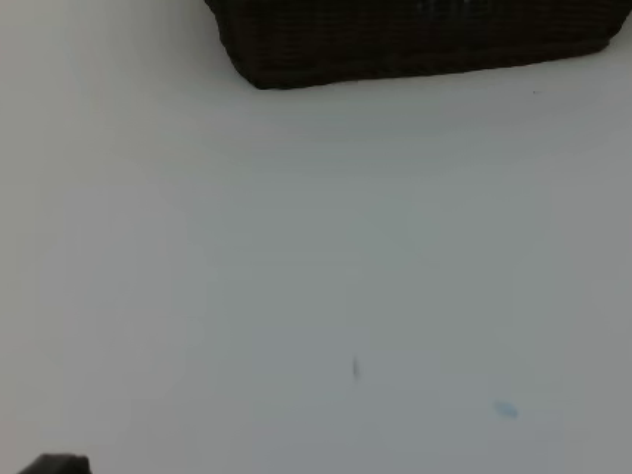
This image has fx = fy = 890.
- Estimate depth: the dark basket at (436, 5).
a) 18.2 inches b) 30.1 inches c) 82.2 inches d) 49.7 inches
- a)
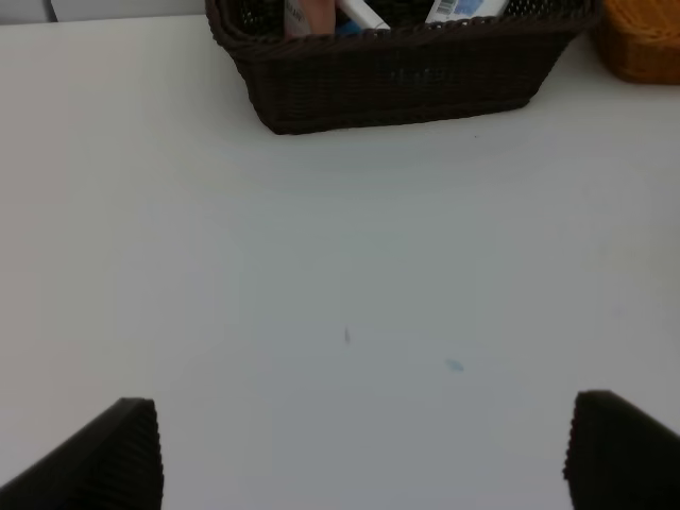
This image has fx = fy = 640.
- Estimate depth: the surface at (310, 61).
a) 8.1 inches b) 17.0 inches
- b)
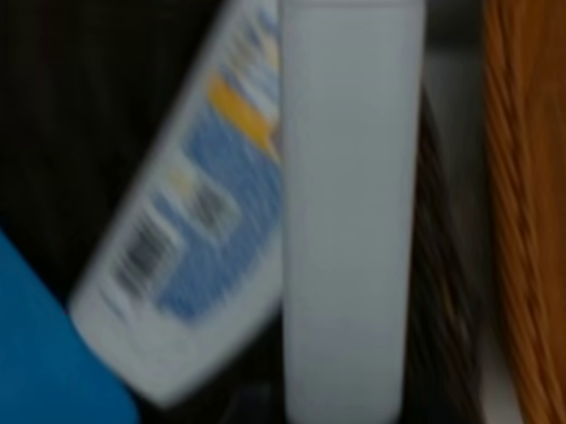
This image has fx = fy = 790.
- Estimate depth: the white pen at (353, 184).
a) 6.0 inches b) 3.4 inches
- b)
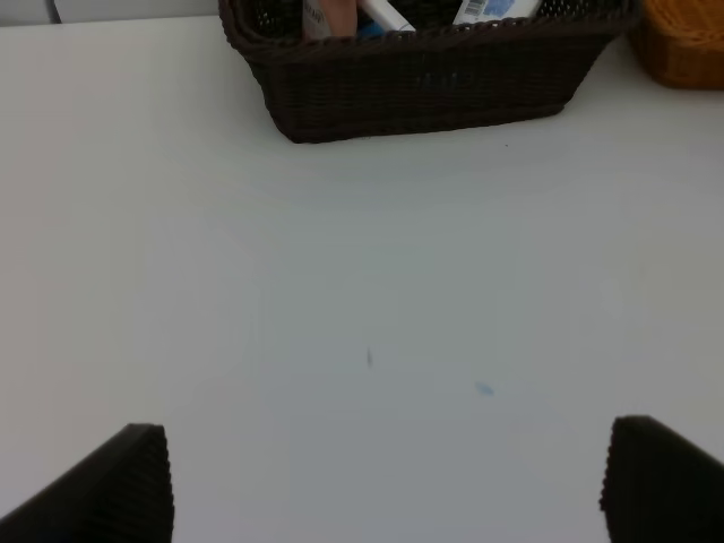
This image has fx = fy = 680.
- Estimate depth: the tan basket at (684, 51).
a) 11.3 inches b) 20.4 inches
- b)
